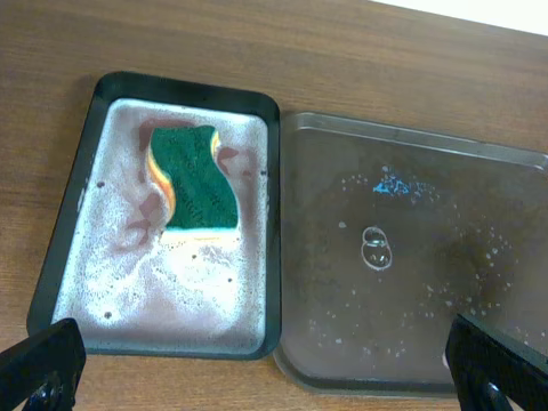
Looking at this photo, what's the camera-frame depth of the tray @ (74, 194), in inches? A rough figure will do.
13
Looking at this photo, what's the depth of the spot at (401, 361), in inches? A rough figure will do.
14
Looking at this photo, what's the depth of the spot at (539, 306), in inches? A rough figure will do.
16
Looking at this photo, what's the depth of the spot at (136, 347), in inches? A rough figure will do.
11
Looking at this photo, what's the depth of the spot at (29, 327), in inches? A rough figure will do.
11
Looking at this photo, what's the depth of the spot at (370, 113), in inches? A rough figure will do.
19
